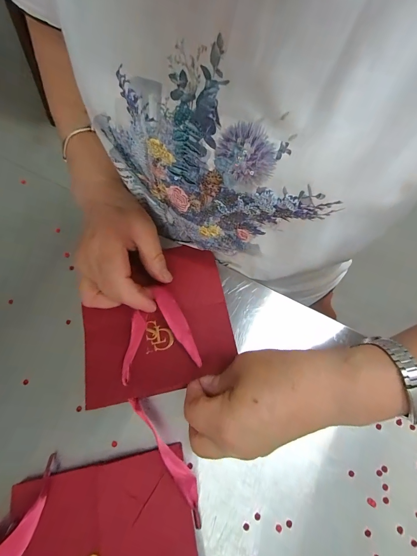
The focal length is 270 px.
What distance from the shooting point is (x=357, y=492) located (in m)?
0.230

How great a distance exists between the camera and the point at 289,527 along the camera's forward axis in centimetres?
22.2

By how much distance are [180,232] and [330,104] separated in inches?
7.06

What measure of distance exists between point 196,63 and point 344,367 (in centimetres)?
19.2

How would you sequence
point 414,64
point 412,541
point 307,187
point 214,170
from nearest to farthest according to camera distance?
point 414,64, point 307,187, point 214,170, point 412,541

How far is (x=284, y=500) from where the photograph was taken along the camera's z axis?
229mm

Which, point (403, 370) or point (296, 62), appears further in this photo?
point (403, 370)

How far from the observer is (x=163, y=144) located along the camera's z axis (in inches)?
6.94

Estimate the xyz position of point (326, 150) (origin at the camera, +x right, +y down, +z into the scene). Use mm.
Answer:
(60, -65, 139)

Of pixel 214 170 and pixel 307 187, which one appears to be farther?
pixel 214 170

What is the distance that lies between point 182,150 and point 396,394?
198mm

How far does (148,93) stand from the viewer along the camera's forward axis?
0.526 feet

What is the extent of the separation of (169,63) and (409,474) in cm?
35.4

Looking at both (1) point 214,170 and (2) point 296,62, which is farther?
(1) point 214,170

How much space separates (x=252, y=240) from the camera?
0.220 metres

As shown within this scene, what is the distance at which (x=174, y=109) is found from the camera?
0.161 meters

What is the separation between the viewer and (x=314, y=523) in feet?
0.731

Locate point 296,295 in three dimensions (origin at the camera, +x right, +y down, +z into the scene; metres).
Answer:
(0.113, 0.022, 0.348)

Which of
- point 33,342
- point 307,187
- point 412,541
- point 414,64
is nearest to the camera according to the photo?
point 414,64

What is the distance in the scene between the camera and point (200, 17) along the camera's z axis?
0.420 feet

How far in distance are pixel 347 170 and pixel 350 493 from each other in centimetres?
25.8

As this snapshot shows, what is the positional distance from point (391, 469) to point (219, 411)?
0.569ft

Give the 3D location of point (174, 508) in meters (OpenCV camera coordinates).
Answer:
(-0.027, 0.184, 0.216)
